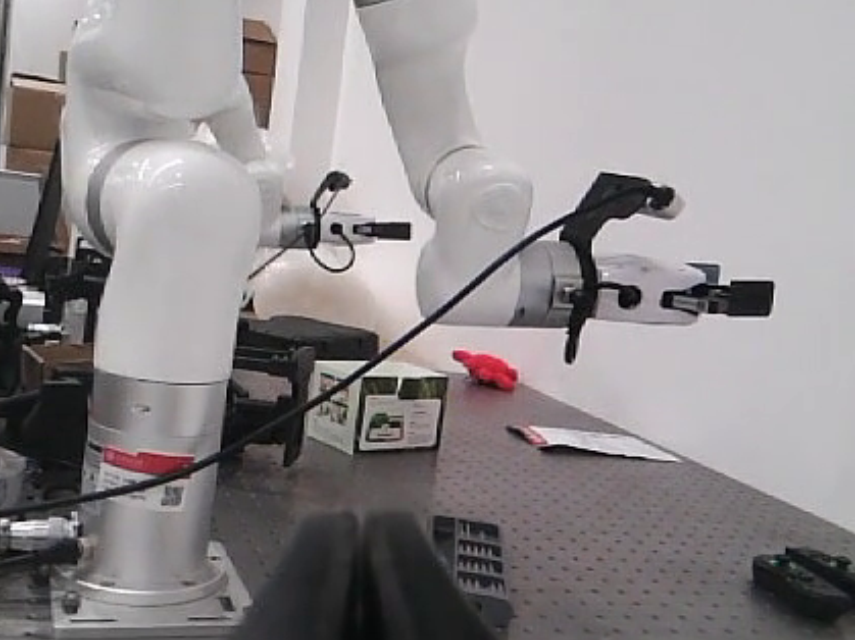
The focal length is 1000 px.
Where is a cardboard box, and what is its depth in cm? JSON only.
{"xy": [37, 98], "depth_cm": 432.6}
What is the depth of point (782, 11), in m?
1.273
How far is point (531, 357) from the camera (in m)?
1.866
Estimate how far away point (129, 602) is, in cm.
67.1
